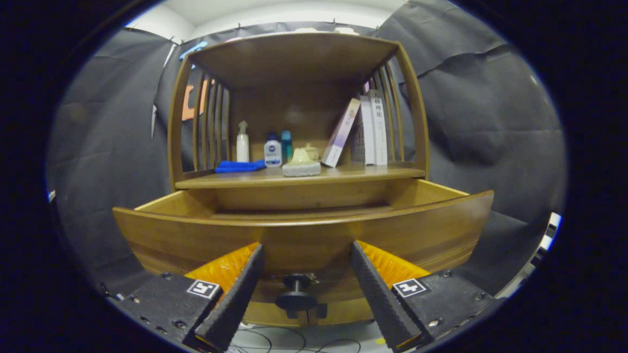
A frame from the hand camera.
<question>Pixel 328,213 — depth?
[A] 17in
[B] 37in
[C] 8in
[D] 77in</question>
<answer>[A]</answer>
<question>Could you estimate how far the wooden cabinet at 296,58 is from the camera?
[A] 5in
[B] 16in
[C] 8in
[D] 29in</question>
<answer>[B]</answer>
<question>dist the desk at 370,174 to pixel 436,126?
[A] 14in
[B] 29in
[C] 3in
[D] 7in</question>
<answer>[B]</answer>
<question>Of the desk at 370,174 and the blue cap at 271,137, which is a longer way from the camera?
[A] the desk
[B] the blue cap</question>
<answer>[B]</answer>
